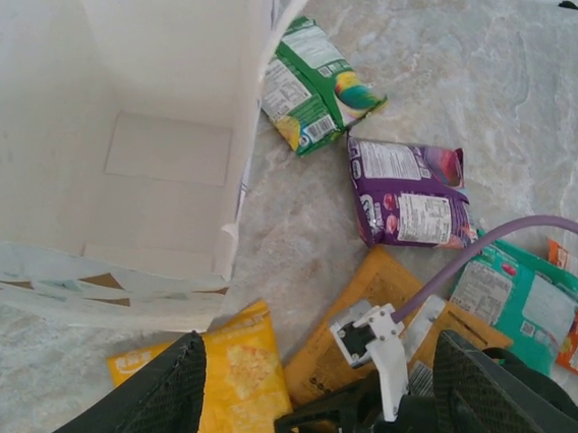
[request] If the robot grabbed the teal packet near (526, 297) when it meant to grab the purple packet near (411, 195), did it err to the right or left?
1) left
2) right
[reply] 2
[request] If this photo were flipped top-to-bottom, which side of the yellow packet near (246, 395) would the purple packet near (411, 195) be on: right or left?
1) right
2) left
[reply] 1
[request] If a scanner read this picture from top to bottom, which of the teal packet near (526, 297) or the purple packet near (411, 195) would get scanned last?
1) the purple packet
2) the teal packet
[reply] 2
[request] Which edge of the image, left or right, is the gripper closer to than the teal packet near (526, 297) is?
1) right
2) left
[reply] 2
